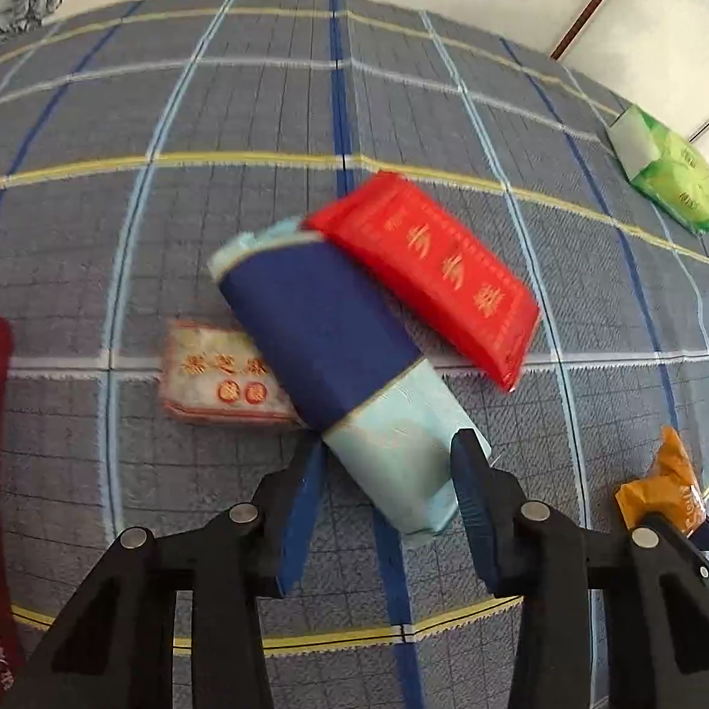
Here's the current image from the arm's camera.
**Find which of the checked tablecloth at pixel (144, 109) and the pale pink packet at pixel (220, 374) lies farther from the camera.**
The checked tablecloth lies farther out.

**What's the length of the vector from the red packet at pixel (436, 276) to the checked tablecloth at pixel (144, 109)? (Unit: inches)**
approx 7.9 in

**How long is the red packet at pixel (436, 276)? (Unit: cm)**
Looks like 10.5 cm.

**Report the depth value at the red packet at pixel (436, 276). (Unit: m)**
I'd say 0.152 m.

